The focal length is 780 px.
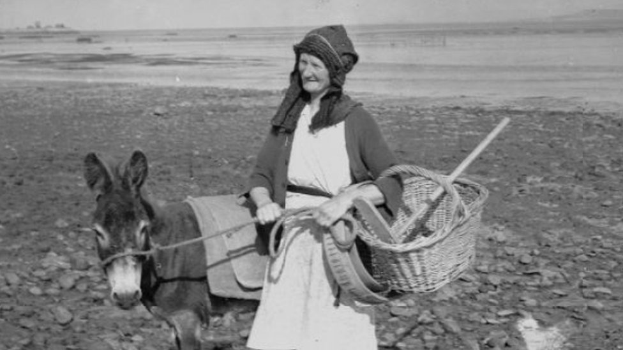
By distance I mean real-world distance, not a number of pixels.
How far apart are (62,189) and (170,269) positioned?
6.59m

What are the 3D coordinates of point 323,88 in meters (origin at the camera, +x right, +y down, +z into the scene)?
(0.07, -0.48, 4.32)

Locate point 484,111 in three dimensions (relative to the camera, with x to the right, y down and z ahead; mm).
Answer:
(4159, -1532, 18750)

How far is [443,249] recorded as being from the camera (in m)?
4.07

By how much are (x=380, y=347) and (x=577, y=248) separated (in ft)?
10.3

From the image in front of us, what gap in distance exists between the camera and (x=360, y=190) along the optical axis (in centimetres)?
414

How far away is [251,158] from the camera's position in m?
12.9

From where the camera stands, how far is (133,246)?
4.28 m

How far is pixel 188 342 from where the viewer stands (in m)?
4.75

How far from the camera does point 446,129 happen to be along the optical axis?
1589cm

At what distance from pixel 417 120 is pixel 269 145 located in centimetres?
1300

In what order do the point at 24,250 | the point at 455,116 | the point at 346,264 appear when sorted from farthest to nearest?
the point at 455,116 > the point at 24,250 > the point at 346,264

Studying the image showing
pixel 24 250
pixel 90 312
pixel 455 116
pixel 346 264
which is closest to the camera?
pixel 346 264

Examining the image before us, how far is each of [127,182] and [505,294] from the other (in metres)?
4.07

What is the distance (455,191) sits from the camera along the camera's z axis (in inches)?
165

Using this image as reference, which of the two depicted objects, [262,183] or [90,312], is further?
[90,312]

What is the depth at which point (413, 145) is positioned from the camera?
14.2m

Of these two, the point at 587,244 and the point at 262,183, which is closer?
the point at 262,183

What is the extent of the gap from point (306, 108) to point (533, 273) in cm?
409

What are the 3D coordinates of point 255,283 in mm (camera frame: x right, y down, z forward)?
(-339, 652, 4695)

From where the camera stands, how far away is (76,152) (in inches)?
532

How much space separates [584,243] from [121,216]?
19.2ft
